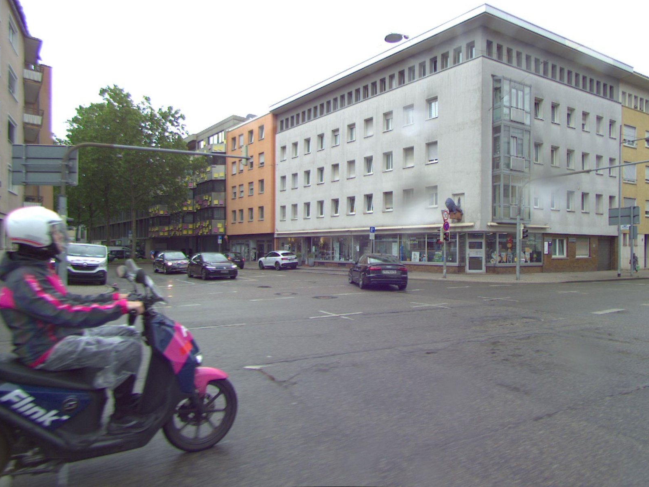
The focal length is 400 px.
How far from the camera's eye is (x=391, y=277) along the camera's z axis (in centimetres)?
1517

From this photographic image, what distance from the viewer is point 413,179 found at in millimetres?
28246

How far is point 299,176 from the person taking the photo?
1525 inches

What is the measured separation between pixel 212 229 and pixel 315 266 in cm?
2289

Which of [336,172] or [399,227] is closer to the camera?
[399,227]

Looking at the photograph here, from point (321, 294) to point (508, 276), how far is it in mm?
14094

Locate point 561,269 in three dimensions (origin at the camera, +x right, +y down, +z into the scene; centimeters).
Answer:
(1648, 172, 2710)

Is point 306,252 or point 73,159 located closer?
point 73,159

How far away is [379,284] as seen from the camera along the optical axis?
51.1 ft

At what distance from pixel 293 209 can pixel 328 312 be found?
103 ft

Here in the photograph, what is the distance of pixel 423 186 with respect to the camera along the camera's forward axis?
27743 mm

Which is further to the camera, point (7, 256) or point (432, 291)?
point (432, 291)

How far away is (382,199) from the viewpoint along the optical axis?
3089 cm

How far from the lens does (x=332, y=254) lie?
39.0 meters

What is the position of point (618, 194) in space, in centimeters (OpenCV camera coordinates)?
(2451, -396, 3229)

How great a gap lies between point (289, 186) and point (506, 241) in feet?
70.1

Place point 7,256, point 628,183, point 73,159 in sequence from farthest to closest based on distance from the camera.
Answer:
point 628,183, point 73,159, point 7,256

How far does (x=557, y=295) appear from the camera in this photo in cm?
1222

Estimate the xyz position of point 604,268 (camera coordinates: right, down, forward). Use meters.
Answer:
(20.56, 1.79, 28.42)

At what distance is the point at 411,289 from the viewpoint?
14301mm

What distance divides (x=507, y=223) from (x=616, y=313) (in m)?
17.9

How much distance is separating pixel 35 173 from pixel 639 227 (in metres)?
42.4

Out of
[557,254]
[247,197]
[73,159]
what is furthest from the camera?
[247,197]
